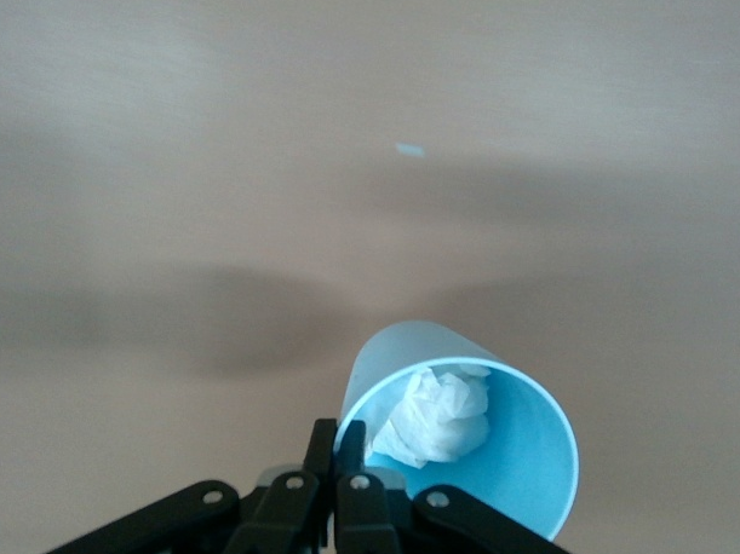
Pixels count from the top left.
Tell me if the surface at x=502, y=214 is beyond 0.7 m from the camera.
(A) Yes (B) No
B

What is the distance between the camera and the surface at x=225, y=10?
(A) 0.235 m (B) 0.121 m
A

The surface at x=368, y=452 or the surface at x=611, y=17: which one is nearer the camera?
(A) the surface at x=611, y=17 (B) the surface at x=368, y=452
B

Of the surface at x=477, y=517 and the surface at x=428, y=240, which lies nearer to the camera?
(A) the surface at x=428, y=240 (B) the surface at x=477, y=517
B

